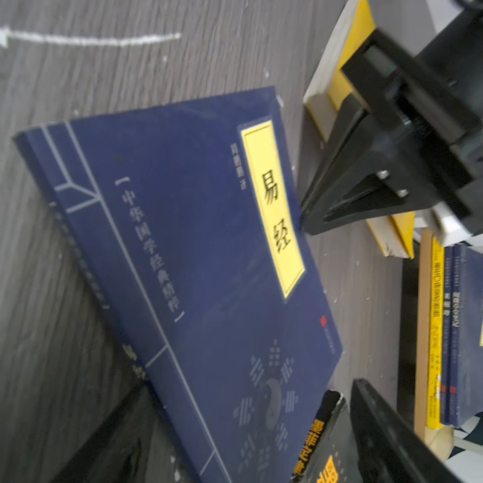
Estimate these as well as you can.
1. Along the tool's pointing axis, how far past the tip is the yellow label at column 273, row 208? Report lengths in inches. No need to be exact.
4 inches
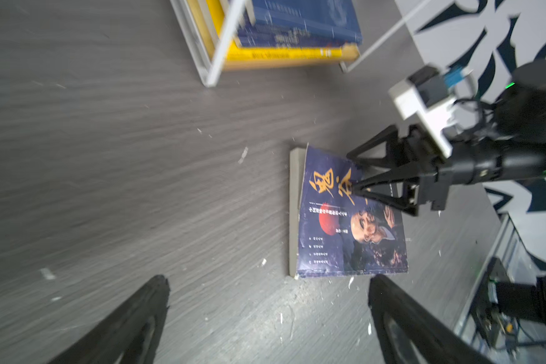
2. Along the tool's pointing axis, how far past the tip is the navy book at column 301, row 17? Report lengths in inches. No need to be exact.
9 inches
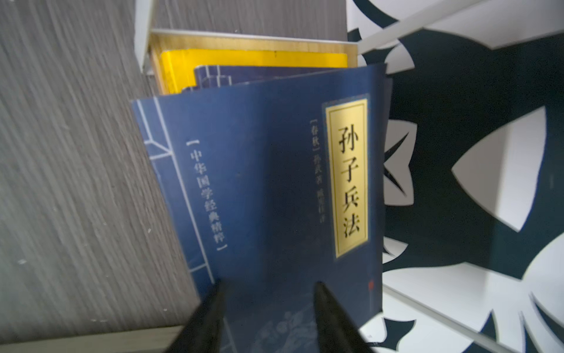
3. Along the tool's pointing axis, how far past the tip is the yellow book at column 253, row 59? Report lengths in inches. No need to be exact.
3 inches
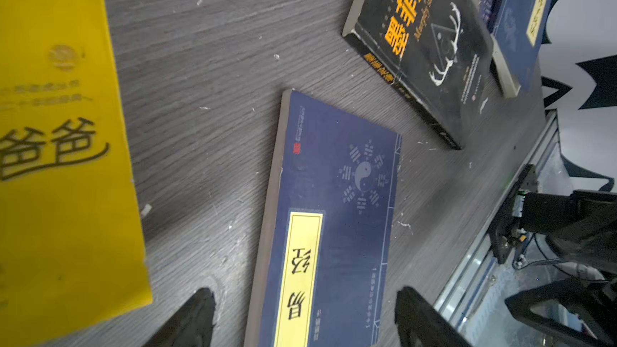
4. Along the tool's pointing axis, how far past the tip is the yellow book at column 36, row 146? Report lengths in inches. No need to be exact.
1 inch
